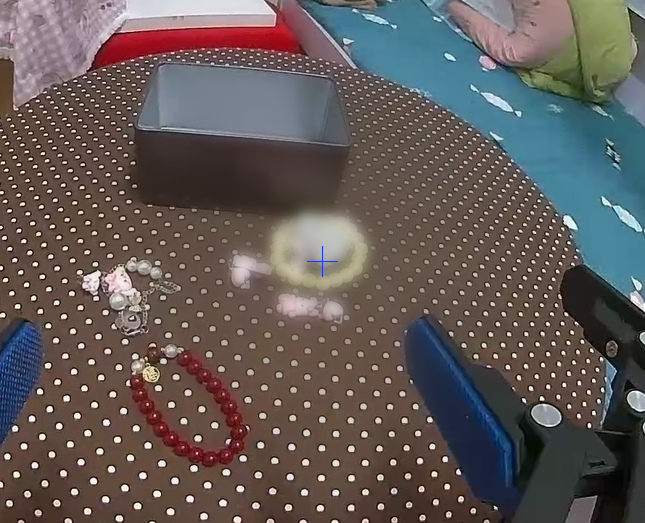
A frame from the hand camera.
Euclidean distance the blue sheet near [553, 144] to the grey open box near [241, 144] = 1.133 m
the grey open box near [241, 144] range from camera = 0.282 m
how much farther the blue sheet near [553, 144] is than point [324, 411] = 0.876 m
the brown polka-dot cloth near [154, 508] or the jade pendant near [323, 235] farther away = the jade pendant
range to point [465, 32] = 1.486 m
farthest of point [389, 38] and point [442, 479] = point [389, 38]
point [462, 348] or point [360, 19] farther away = point [360, 19]
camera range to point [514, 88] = 1.301 m
